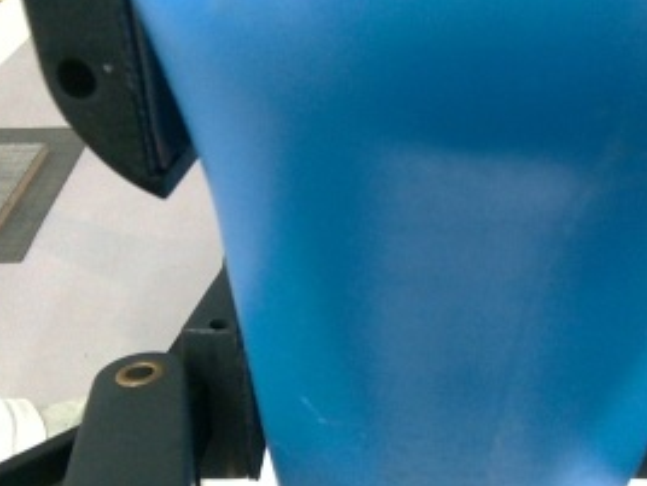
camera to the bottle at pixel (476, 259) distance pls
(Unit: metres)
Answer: ~0.05 m.
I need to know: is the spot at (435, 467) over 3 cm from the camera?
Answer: Yep.
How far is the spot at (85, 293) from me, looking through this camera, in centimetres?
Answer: ~90 cm.
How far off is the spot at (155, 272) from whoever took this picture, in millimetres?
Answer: ~932 mm.
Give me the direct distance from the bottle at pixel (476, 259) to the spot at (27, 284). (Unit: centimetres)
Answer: ~100 cm.
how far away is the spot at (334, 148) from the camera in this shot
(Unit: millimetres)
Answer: ~42 mm.
